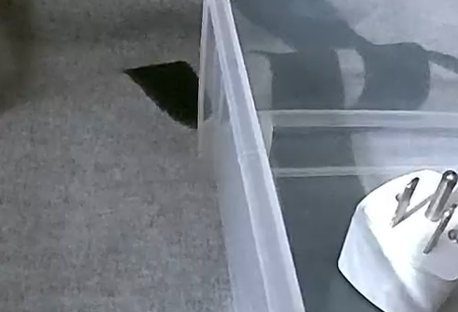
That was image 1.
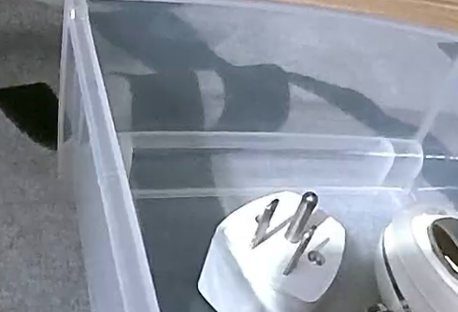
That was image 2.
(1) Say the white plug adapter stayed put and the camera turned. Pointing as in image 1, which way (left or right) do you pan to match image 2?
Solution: Right
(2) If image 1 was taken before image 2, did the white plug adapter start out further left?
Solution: No
